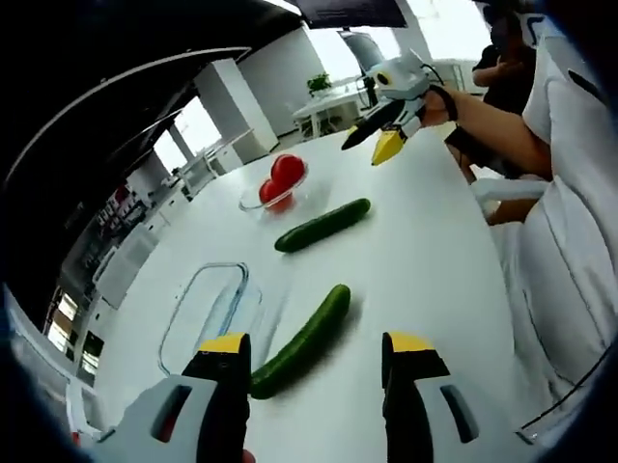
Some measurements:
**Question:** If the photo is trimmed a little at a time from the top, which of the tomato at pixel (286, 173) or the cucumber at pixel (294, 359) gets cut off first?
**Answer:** the tomato

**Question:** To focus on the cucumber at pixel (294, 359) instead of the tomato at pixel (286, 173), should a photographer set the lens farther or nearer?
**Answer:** nearer

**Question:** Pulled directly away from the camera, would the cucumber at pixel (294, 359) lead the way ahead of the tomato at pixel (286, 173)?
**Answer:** no

